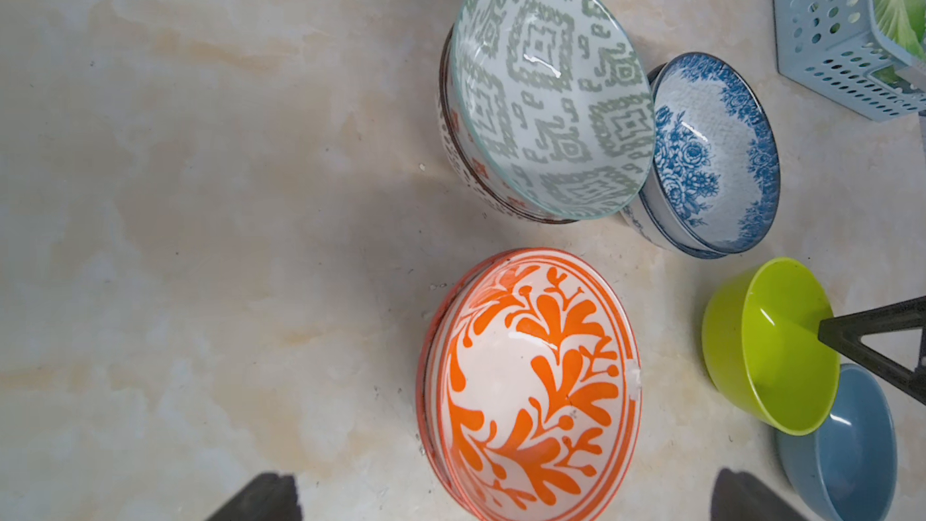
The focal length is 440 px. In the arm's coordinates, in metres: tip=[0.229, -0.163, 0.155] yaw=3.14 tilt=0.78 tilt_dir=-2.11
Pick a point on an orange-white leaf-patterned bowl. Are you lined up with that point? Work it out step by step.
Orange-white leaf-patterned bowl: at (530, 404)
Spot straight below the gripper: (354, 384)
Offset right in the image ≈ 0.088 m
Offset up in the image ≈ -0.013 m
Image right, in the arm's axes = (cos(yaw), sin(yaw)) = (cos(3.14), sin(3.14)) = (-1.000, 0.002)
Image up, in the arm's axes = (-sin(yaw), cos(yaw)) = (-0.002, -1.000)
Move = offset right × image right + offset up × image up = 0.088 × (-1.000, 0.002) + (-0.013) × (-0.002, -1.000) = (-0.088, 0.013) m
Target = tip + move = (0.229, -0.163) + (-0.088, 0.013) = (0.141, -0.150) m
Length of the move = √((-0.088)² + 0.013²) = 0.089 m
Lined up (within 0.02 m)? 0.089 ≥ 0.02, so no
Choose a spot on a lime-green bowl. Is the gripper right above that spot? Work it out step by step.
Lime-green bowl: at (768, 360)
Spot straight below the gripper: (354, 384)
Offset right in the image ≈ 0.305 m
Offset up in the image ≈ -0.003 m
Image right, in the arm's axes = (cos(yaw), sin(yaw)) = (cos(3.14), sin(3.14)) = (-1.000, 0.002)
Image up, in the arm's axes = (-sin(yaw), cos(yaw)) = (-0.002, -1.000)
Move = offset right × image right + offset up × image up = 0.305 × (-1.000, 0.002) + (-0.003) × (-0.002, -1.000) = (-0.305, 0.004) m
Target = tip + move = (0.229, -0.163) + (-0.305, 0.004) = (-0.076, -0.159) m
Length of the move = √((-0.305)² + 0.004²) = 0.305 m
Lined up (within 0.02 m)? 0.305 ≥ 0.02, so no
